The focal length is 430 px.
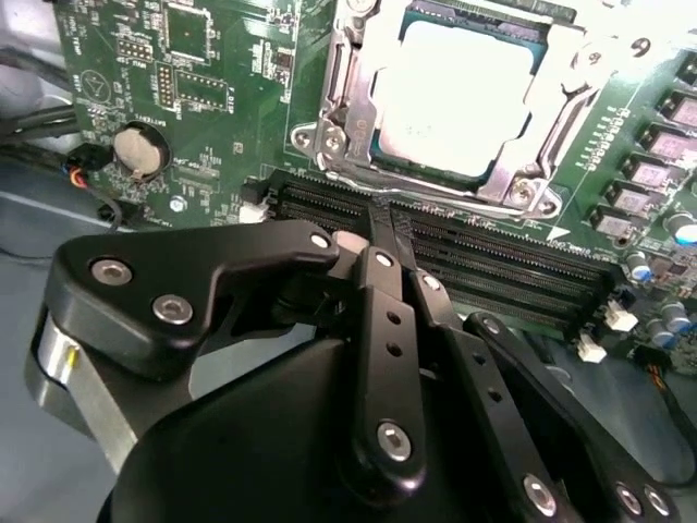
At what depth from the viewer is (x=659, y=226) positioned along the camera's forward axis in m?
0.154

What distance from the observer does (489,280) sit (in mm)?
182

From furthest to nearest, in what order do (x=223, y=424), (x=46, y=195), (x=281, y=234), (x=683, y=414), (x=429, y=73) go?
(x=46, y=195) > (x=683, y=414) > (x=429, y=73) > (x=281, y=234) > (x=223, y=424)

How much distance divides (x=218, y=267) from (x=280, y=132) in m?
0.092

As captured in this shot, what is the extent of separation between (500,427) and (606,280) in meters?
0.121

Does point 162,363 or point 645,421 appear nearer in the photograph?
point 162,363

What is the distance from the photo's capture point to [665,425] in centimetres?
17.2

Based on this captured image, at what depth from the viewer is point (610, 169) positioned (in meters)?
0.146

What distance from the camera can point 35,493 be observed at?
117mm

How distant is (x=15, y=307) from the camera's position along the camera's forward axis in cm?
15.9

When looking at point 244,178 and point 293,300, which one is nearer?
point 293,300

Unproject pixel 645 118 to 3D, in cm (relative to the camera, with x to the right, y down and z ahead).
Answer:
(9.4, -4.4, 13.4)

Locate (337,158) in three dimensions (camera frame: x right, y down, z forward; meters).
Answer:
(-0.004, -0.037, 0.159)

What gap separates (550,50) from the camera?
4.87 inches

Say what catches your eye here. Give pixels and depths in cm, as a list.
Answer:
- cpu (462, 92): 13.4 cm

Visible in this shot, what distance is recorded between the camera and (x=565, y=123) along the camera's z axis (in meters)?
0.136

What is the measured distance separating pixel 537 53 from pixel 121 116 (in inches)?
6.05

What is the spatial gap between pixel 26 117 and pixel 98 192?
5.3cm
